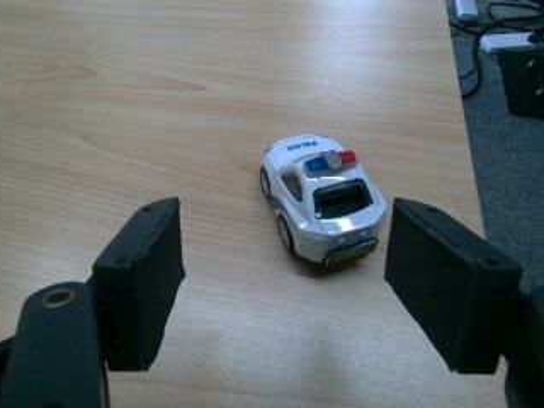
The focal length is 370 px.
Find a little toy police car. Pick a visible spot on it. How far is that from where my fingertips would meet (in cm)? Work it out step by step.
Where the fingertips would meet: pixel (281, 225), depth ≈ 11.2 cm
Little toy police car: pixel (323, 198), depth ≈ 14.5 cm
Forward = object depth - fingertip depth = 14.5 - 11.2 = 3.3 cm
Right of the fingertips ≈ 1.9 cm
Down from the fingertips ≈ -0.9 cm
Distance = sqrt(forward^2 + right^2 + down^2) = sqrt(3.3^2 + 1.9^2 + (-0.9)^2) = 3.9 cm
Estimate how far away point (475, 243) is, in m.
0.074
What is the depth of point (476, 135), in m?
1.082
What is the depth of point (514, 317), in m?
0.069
